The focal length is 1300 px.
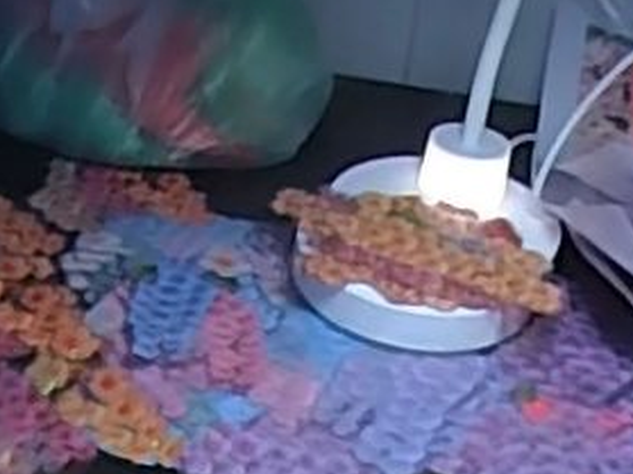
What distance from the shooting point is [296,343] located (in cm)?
59.4

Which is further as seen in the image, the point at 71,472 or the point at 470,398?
the point at 470,398

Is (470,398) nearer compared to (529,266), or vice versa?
(470,398)

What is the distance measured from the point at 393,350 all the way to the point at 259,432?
0.085 metres

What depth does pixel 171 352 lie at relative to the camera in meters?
0.565

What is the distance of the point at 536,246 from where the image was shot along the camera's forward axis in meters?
0.646

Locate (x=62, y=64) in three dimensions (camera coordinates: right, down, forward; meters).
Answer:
(-0.140, -0.095, 0.706)

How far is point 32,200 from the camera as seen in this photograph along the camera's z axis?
680 millimetres

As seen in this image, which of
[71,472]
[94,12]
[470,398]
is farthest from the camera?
[94,12]

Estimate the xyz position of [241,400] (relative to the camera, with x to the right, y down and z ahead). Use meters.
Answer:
(-0.032, 0.069, 0.550)

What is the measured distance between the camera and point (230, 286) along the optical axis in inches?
24.50

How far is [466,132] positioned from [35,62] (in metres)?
0.238

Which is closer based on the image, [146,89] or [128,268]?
[128,268]

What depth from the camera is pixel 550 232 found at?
2.173 feet

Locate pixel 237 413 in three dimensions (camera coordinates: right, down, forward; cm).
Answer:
(-3.3, 7.4, 54.3)

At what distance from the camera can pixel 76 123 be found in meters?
0.714

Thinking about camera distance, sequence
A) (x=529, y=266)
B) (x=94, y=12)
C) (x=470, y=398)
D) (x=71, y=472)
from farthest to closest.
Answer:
(x=94, y=12), (x=529, y=266), (x=470, y=398), (x=71, y=472)

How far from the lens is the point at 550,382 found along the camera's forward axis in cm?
58.7

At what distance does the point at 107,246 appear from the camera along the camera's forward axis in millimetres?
645

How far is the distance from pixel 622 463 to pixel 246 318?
17.3 cm

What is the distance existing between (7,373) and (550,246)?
27.2 centimetres

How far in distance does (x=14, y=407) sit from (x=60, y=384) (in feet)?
0.079

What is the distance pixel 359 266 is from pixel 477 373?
0.233 ft
